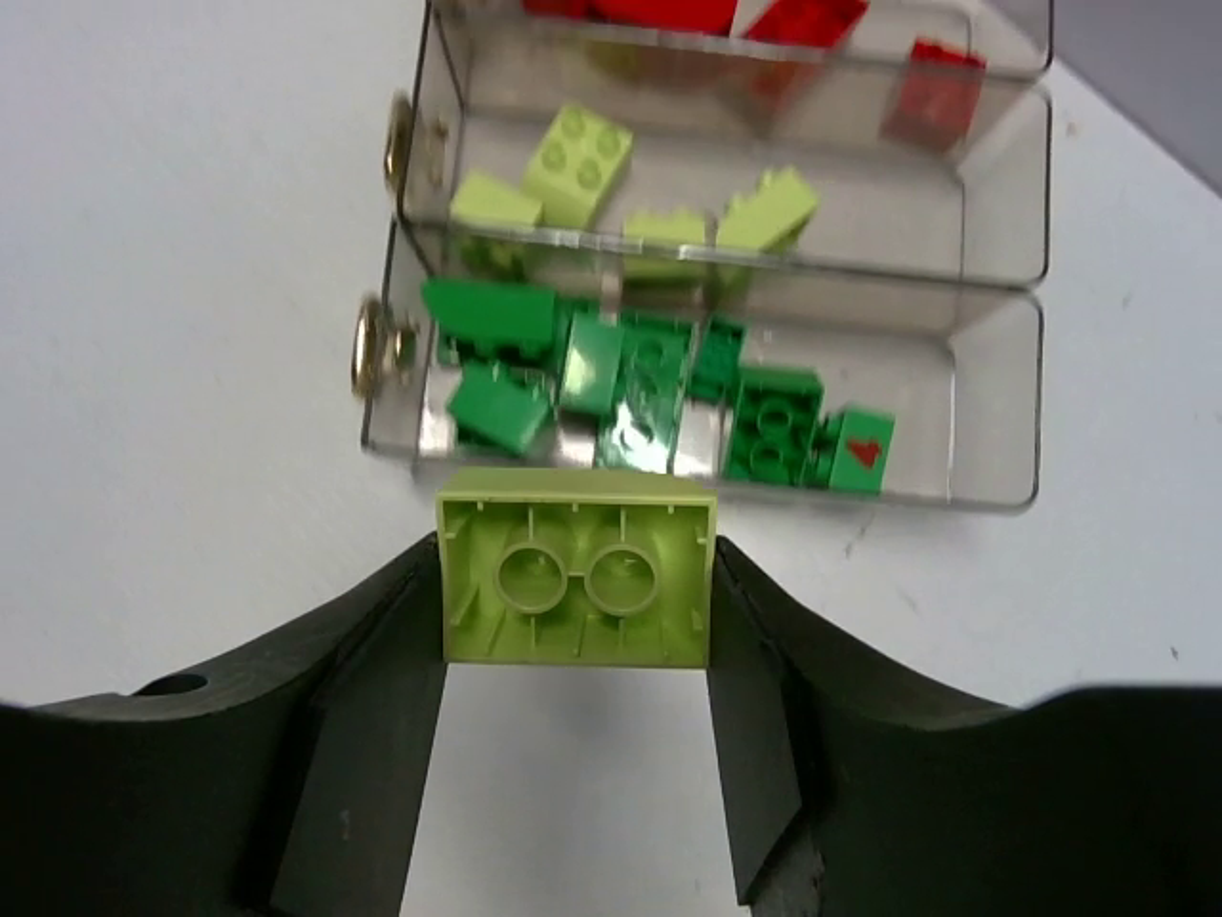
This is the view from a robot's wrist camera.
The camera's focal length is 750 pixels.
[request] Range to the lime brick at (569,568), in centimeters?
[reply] About 13.1 centimeters
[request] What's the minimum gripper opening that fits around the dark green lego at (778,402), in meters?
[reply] About 0.031 meters
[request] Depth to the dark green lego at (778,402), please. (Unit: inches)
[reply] About 11.1 inches
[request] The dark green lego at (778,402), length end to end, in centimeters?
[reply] About 4.5 centimeters
